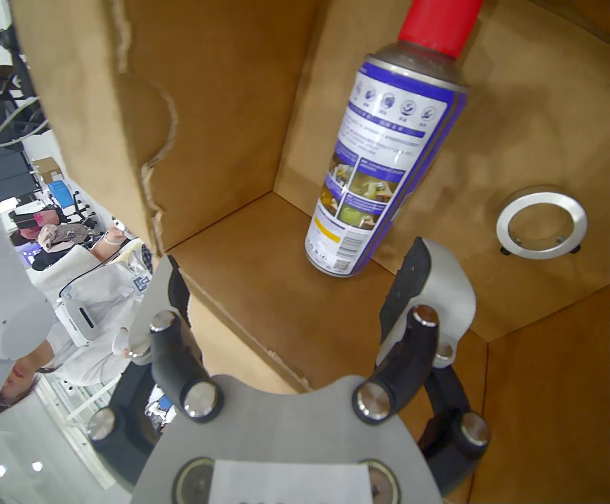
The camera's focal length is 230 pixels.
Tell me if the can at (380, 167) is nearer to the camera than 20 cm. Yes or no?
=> Yes.
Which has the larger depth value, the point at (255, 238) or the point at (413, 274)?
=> The point at (255, 238).
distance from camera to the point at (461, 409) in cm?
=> 6.7 cm.
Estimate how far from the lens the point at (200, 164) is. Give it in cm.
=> 17.1 cm.
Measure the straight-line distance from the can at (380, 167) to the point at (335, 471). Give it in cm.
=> 13.7 cm.
